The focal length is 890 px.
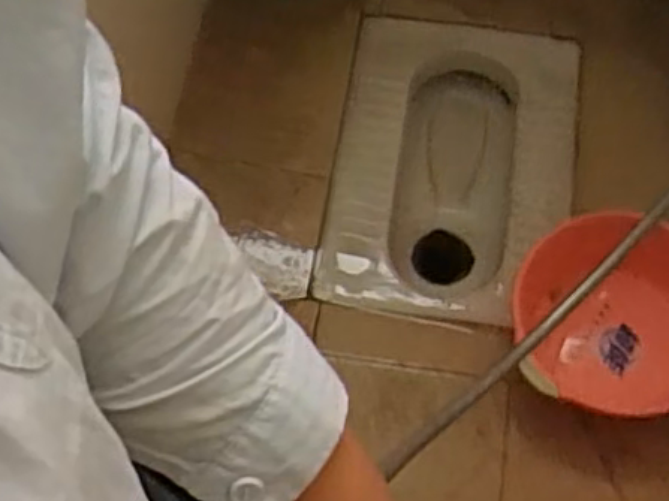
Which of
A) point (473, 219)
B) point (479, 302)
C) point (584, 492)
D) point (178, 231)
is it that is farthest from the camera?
point (473, 219)

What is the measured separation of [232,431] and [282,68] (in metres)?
1.23

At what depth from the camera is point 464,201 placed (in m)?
1.47

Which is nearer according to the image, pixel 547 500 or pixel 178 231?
pixel 178 231

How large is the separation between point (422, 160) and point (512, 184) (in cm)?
16.6

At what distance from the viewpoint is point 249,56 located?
151.5 cm

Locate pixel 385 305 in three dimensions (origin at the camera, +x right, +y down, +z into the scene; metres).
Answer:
(0.074, 0.081, 1.288)

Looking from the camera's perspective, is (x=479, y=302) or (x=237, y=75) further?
(x=237, y=75)

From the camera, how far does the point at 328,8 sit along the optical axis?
57.05 inches

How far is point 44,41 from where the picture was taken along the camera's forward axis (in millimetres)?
217

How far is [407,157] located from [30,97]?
4.309 ft

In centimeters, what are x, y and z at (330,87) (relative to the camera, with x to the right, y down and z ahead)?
(-0.7, -26.7, 144.7)

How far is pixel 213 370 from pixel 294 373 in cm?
3.5

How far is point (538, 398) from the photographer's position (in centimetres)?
124.3

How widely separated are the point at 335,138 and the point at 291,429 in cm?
111.5

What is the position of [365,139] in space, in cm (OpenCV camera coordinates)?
(5.0, -17.6, 140.6)

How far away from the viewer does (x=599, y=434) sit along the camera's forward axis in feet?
3.92

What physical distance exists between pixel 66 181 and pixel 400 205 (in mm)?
1284

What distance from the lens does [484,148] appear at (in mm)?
1469

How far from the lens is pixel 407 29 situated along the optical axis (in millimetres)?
1447

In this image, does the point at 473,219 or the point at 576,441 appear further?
the point at 473,219

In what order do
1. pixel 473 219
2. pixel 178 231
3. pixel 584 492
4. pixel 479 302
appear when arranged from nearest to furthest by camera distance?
1. pixel 178 231
2. pixel 584 492
3. pixel 479 302
4. pixel 473 219

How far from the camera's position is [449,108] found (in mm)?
1499
